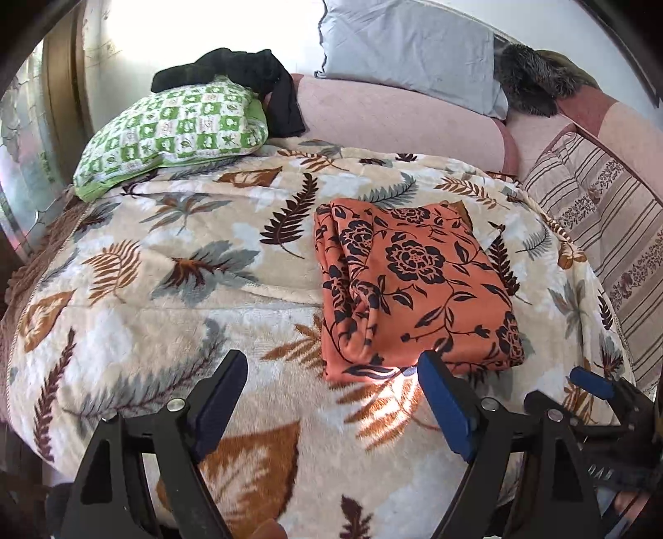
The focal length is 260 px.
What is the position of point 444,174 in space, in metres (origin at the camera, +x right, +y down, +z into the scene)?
(0.292, -0.285, 0.566)

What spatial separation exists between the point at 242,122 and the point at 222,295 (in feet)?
1.256

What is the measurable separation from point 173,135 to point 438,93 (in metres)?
0.731

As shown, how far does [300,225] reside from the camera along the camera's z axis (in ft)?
1.288

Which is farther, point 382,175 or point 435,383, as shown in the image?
point 382,175

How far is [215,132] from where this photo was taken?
1.388 feet

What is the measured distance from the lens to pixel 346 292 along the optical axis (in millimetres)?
256

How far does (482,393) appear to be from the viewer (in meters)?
0.232

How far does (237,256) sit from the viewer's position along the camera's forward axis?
0.337 m

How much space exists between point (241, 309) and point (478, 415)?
0.862ft

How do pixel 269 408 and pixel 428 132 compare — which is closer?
pixel 269 408

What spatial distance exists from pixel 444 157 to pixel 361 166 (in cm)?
26.3

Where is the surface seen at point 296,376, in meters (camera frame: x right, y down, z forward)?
(-0.033, 0.089, 0.238)

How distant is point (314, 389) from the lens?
23.0cm

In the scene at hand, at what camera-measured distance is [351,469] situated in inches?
7.17

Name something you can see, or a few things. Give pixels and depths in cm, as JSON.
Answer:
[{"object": "black garment", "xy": [249, 79], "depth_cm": 47.8}, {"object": "pink bolster", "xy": [398, 120], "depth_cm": 55.4}, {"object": "folded orange floral garment", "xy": [414, 286], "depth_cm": 26.9}, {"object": "leaf-patterned blanket", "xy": [166, 290], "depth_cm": 28.1}, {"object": "green patterned pillow", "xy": [174, 133], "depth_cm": 39.0}]

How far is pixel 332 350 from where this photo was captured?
238 millimetres

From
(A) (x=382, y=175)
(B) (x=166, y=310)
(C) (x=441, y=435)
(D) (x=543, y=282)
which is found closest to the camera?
(C) (x=441, y=435)
